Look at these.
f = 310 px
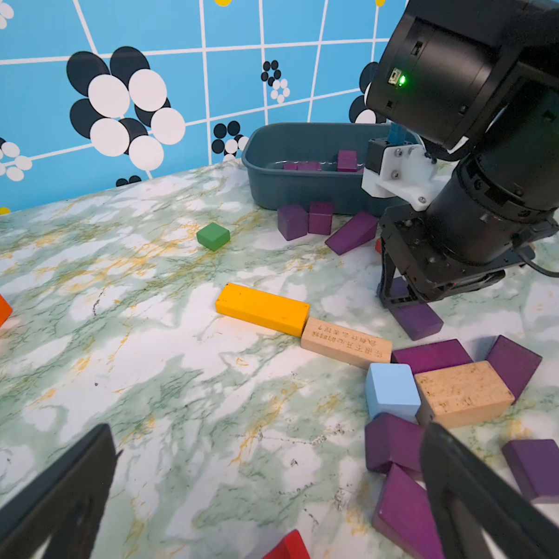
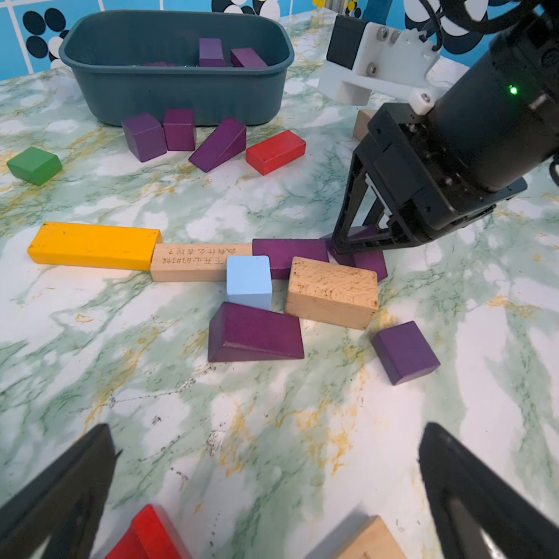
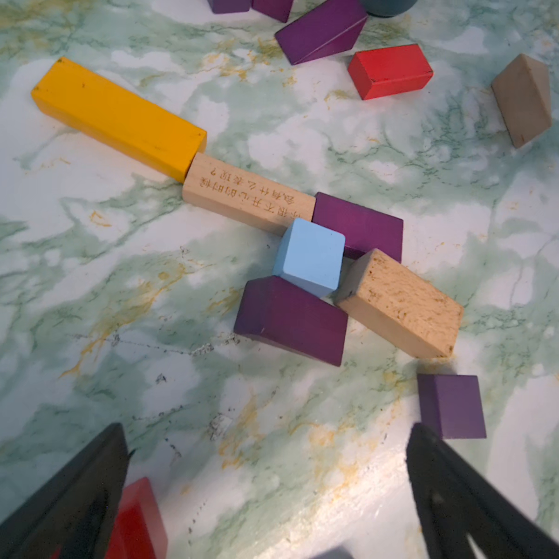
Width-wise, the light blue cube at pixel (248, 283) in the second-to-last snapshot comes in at 3.0cm.
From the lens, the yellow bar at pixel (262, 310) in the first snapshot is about 30.5cm away.
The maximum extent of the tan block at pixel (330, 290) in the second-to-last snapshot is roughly 5.9cm.
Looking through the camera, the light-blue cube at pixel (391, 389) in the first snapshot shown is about 22.7cm away.
